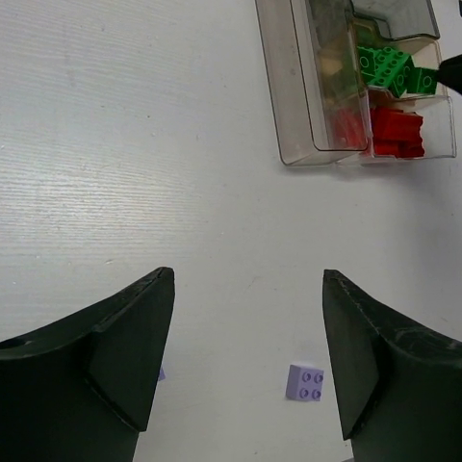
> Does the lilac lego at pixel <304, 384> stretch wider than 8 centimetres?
No
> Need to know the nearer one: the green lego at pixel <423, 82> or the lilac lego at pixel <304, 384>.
lilac lego
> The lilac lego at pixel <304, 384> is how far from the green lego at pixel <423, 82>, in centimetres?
38.4
